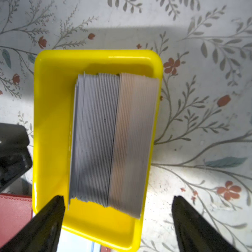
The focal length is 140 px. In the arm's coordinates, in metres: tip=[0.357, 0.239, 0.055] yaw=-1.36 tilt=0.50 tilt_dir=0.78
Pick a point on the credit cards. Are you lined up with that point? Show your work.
Credit cards: pixel (111, 140)
Where the gripper would land: (120, 204)
Error right in the image: about -0.005 m
Error up in the image: about 0.041 m
Image right, in the arm's axes = (cos(yaw), sin(yaw)) = (cos(-1.36), sin(-1.36)) = (0.209, -0.978)
Image up, in the arm's axes = (-sin(yaw), cos(yaw)) = (0.978, 0.209)
Move = error right * image right + error up * image up = -0.005 * (0.209, -0.978) + 0.041 * (0.978, 0.209) = (0.039, 0.013) m
Target = tip + move = (0.357, 0.239) + (0.039, 0.013) = (0.396, 0.252) m
Length of the move = sqrt(0.039^2 + 0.013^2) = 0.041 m
Lined up (within 0.02 m)? 0.041 >= 0.02, so no
